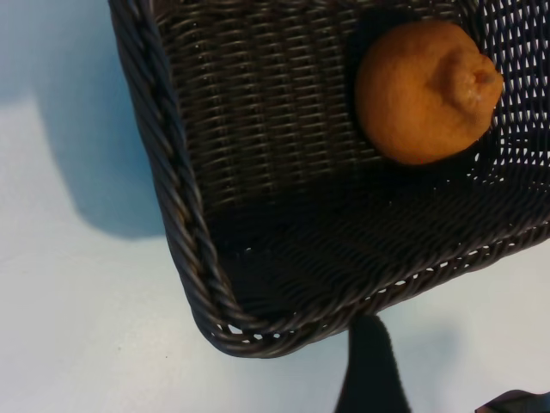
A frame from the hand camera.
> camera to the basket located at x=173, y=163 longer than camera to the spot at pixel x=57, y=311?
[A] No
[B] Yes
A
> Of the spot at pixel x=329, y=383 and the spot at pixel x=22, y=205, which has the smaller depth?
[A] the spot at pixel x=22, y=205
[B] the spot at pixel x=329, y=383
A
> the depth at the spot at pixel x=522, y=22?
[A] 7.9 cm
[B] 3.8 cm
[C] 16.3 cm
C
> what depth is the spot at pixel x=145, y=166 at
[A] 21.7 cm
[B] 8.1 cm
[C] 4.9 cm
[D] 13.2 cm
D
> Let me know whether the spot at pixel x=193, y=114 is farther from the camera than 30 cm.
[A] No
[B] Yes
A
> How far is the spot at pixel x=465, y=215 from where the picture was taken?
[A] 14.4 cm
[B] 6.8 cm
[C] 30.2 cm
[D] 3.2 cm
A
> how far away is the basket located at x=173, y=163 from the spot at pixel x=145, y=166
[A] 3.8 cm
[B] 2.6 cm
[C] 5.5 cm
A
